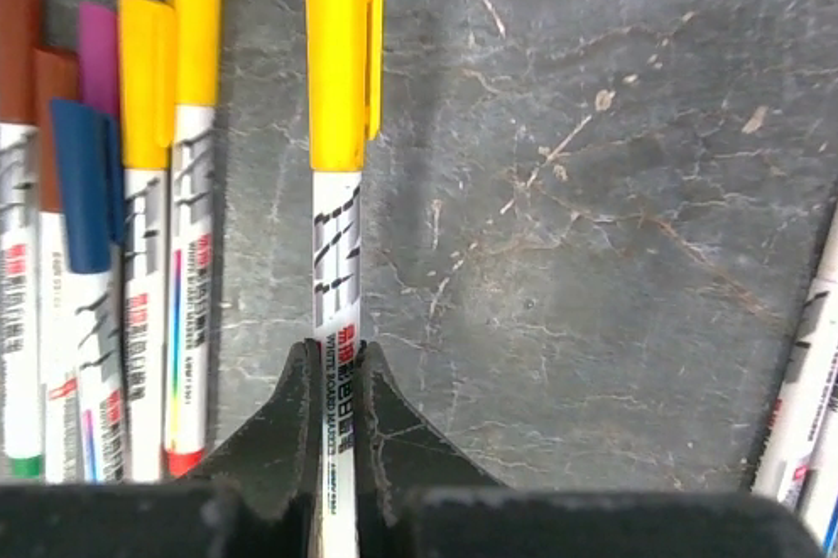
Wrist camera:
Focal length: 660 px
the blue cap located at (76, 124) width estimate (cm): 1
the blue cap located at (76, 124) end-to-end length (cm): 4
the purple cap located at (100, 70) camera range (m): 0.16
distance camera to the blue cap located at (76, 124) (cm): 15
